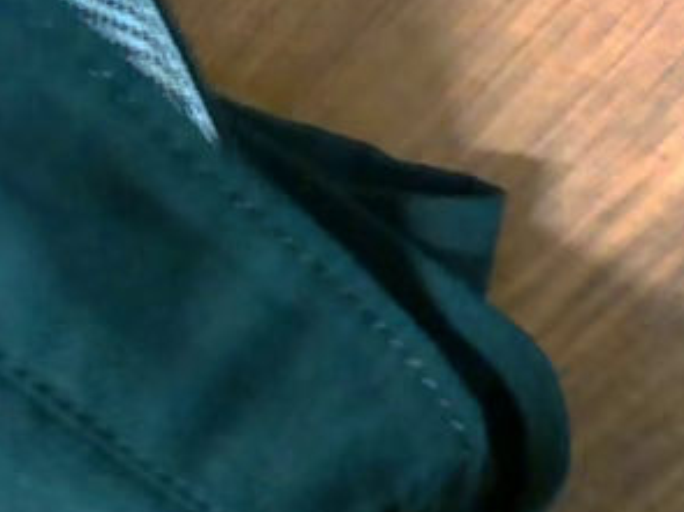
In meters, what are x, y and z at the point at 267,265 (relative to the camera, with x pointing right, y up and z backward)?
(-0.010, -0.001, -0.103)

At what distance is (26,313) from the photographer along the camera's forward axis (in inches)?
4.47

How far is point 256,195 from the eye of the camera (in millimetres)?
102

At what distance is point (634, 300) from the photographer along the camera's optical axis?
0.095 metres

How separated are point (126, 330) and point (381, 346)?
0.037 metres

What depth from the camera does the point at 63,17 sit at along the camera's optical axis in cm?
11.0

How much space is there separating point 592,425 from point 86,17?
0.088 meters

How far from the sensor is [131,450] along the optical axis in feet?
0.362

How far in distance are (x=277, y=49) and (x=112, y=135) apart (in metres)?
0.026

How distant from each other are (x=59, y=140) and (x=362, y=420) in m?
0.058

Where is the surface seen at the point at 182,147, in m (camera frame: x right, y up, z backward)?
(-0.021, 0.014, -0.105)

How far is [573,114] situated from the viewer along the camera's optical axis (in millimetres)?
97

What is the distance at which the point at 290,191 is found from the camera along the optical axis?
103mm

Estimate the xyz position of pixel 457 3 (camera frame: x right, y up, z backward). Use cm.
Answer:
(1.6, 3.4, -10.2)

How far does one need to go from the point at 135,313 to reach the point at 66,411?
0.060 ft

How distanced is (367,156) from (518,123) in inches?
0.82

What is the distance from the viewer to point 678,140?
9.3 cm

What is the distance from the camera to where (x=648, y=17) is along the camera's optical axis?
0.094 meters
